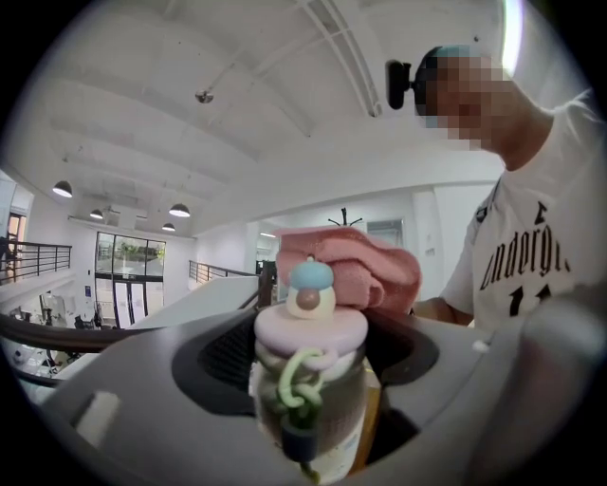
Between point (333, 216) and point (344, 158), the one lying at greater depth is point (333, 216).
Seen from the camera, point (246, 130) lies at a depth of 2.24 m.
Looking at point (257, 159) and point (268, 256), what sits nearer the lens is point (257, 159).
